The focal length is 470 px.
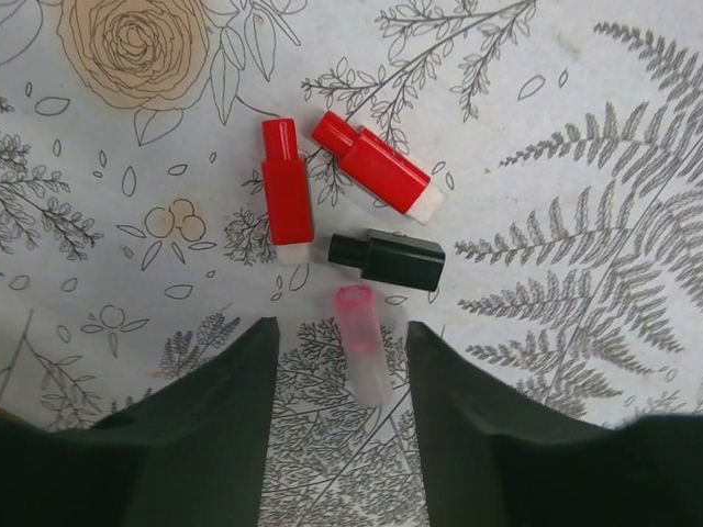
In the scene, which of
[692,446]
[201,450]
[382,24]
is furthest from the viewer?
[382,24]

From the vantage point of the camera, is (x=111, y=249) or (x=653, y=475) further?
(x=111, y=249)

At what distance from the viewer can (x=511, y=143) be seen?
5.46 inches

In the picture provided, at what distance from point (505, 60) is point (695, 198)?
0.076m

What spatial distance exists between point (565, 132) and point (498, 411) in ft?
0.312

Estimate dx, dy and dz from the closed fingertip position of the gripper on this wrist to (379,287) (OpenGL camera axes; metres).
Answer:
(0.011, 0.013, -0.003)

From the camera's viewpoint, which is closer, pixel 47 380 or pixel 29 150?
pixel 29 150

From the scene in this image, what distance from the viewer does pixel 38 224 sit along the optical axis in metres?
0.141

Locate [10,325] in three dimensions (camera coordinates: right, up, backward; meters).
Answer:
(-0.111, -0.020, -0.152)

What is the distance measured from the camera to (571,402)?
0.560 ft

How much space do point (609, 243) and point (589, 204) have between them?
15 millimetres

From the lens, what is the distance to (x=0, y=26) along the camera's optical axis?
0.404 feet

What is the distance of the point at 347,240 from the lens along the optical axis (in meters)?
0.138

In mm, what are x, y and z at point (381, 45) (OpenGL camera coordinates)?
(8, 59, -128)

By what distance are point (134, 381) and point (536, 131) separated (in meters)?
0.152

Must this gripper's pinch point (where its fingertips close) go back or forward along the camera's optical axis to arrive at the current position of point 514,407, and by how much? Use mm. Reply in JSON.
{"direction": "back", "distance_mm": 69}

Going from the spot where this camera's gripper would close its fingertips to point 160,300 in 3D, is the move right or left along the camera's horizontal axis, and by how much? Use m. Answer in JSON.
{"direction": "left", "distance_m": 0.059}

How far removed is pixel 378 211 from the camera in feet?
0.472

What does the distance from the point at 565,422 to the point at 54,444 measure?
69 millimetres

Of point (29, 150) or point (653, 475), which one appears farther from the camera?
point (29, 150)

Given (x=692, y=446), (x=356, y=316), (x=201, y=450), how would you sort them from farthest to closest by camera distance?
(x=356, y=316) → (x=201, y=450) → (x=692, y=446)

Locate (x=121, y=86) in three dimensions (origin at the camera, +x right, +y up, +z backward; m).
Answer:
(-0.063, 0.049, -0.129)

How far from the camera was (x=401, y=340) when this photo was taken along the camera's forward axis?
0.522ft

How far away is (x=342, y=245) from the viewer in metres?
0.138

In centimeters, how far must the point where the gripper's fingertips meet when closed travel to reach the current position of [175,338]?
5.7

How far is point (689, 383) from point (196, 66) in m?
0.197

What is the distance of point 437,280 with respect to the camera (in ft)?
0.456
